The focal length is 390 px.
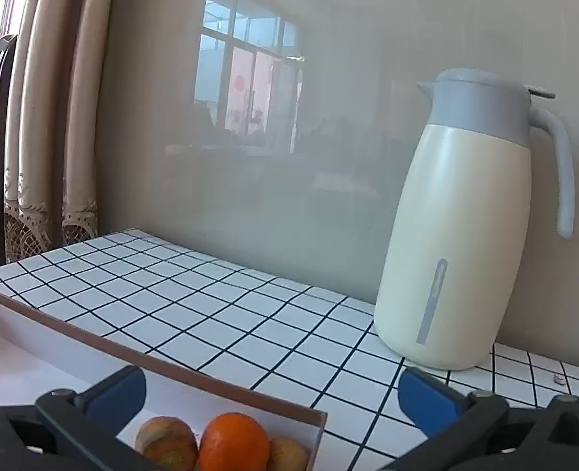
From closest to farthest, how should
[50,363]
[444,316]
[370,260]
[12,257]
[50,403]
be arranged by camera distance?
[50,403] < [50,363] < [444,316] < [370,260] < [12,257]

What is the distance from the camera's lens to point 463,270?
31.6 cm

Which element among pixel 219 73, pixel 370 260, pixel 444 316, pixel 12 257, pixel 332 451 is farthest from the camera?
pixel 12 257

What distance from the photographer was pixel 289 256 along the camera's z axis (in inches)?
21.06

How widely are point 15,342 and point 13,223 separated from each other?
44.8cm

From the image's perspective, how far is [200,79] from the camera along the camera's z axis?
21.93 inches

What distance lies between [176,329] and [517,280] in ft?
1.26

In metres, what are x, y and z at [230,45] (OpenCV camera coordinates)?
(-0.083, -0.282, 0.525)

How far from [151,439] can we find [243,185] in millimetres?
410

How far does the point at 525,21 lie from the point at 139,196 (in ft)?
2.11

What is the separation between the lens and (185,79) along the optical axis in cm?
56.9

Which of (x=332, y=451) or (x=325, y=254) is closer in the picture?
(x=332, y=451)

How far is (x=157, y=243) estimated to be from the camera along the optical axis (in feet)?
1.93

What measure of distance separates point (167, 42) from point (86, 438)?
65.0 cm

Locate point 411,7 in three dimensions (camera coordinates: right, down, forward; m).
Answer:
(0.150, -0.285, 0.408)

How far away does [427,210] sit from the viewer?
33.3 centimetres

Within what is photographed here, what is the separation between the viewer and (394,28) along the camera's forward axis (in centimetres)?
42.3

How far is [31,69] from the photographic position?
1.707ft

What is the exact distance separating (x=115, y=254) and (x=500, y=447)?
53.4cm

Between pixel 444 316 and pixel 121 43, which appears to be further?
pixel 121 43

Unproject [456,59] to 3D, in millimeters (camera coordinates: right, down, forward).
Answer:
(195, -211, 398)

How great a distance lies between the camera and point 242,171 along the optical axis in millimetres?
549

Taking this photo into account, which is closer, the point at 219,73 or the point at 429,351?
the point at 429,351
